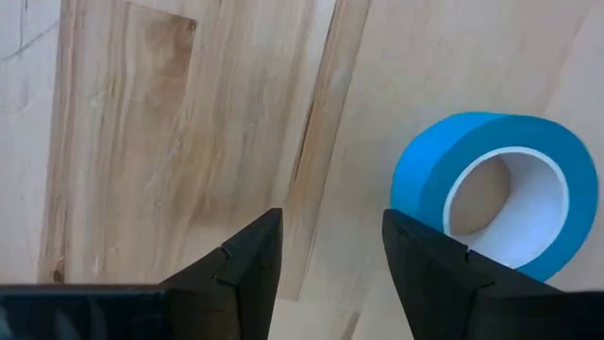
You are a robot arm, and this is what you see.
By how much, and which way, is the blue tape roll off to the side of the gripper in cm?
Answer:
To be in line with the blue tape roll, the fingertips should slide 8 cm to the right.
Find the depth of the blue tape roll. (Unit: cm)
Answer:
From the look of it, the blue tape roll is 11 cm from the camera.
